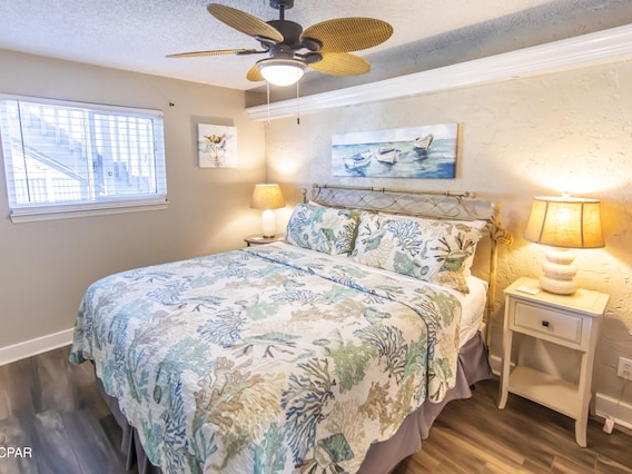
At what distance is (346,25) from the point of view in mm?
1505

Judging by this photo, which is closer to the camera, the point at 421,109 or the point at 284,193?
the point at 421,109

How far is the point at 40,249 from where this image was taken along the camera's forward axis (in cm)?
281

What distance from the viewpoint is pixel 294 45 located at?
1.71 m

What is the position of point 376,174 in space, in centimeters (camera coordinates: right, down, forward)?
(52, -54, 314)

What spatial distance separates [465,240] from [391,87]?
1362mm

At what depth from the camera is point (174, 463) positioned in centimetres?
127

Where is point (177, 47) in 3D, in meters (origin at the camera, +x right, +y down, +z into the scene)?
(-0.97, -1.32, 2.51)

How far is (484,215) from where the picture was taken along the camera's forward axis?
8.43ft

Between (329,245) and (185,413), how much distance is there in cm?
181

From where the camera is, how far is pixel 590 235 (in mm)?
1931

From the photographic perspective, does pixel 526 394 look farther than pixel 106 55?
No

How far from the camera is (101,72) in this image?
2.96 m

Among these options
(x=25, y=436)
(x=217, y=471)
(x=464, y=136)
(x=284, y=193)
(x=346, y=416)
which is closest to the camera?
(x=217, y=471)

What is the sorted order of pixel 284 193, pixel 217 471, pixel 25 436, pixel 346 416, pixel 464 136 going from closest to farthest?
1. pixel 217 471
2. pixel 346 416
3. pixel 25 436
4. pixel 464 136
5. pixel 284 193

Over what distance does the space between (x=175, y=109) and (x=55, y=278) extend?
1.82 meters

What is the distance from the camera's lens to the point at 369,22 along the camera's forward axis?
1.48 m

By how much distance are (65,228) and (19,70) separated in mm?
1183

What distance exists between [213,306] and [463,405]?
5.49ft

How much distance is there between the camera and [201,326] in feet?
5.31

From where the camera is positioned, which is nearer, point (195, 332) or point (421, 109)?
point (195, 332)

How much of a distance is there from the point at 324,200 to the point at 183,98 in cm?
168

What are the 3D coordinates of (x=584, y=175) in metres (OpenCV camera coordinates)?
(1.57, -0.36, 2.16)
